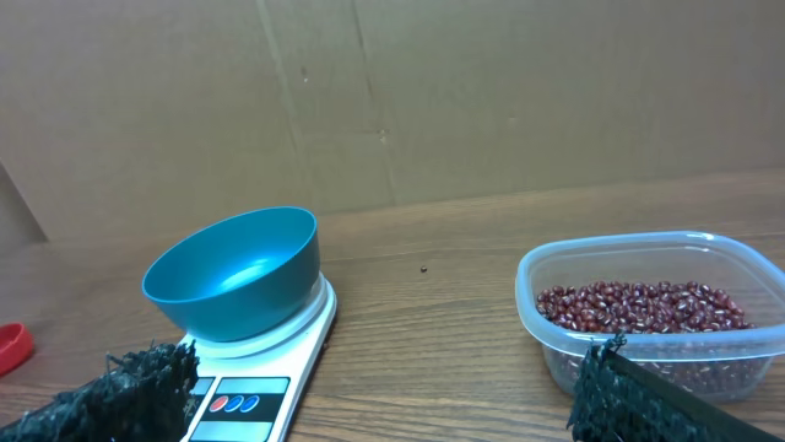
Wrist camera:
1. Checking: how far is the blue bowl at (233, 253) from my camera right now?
45.1 cm
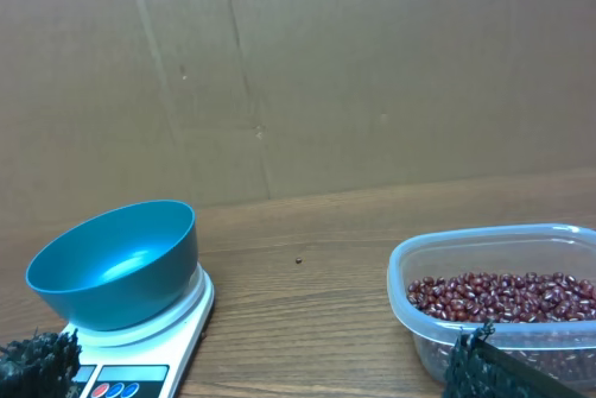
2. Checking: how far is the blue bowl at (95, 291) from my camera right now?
31.1 cm
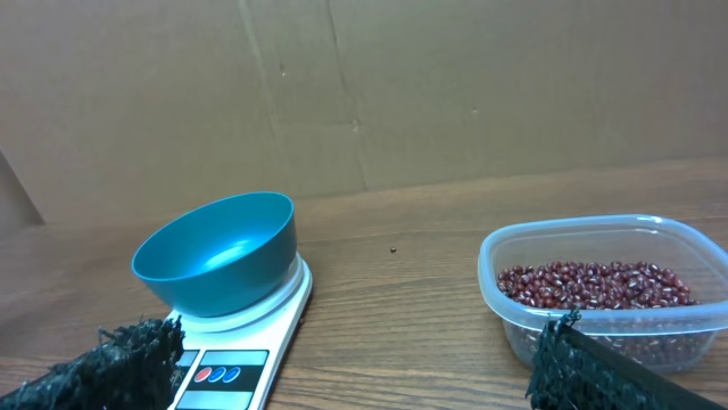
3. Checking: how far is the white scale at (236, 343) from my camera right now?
34.2 cm
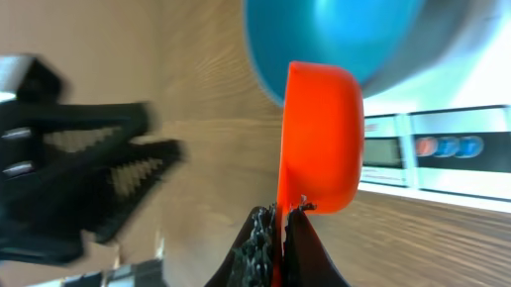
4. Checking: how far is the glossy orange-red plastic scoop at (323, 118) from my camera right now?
10.6 cm
